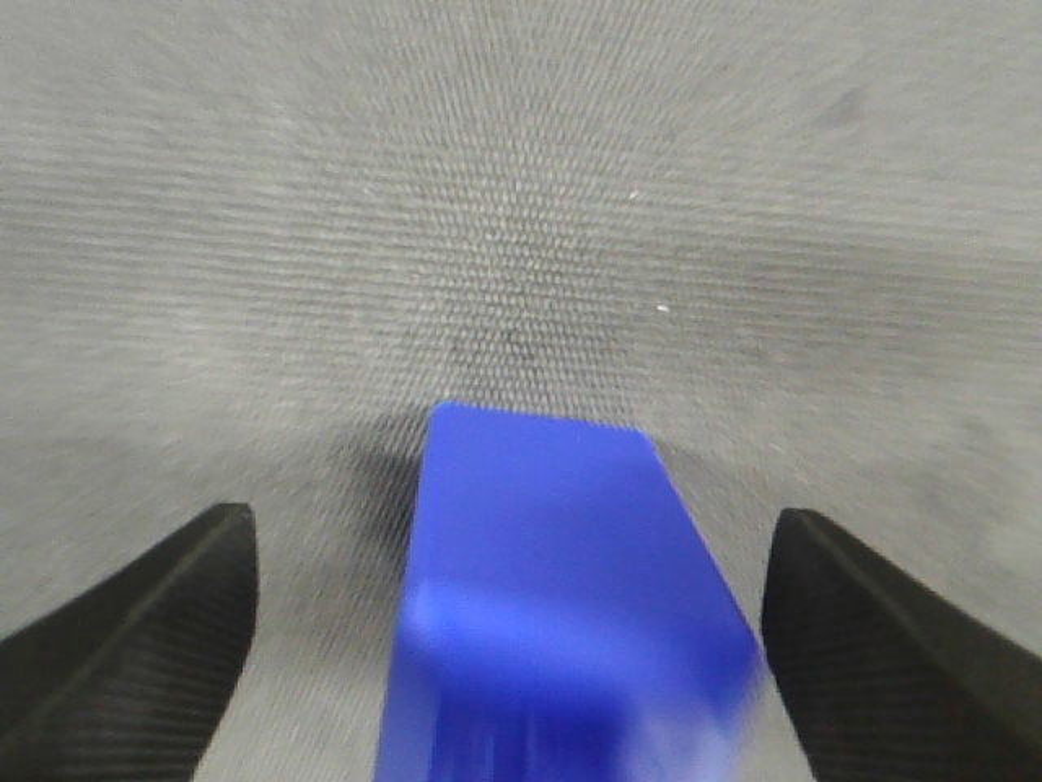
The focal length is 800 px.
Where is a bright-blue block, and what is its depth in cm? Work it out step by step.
Pixel: (577, 644)
Endpoints: (404, 591), (754, 639)
Apparent span = sqrt((754 - 404)^2 + (639 - 591)^2) = 353 px
Physical span: about 4.5 cm
Depth = focal length * physical span / apparent span = 800 * 4.5 / 353 = 10.2 cm
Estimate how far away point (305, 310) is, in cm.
17.0
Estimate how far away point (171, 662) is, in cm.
8.9
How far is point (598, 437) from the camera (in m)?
0.161
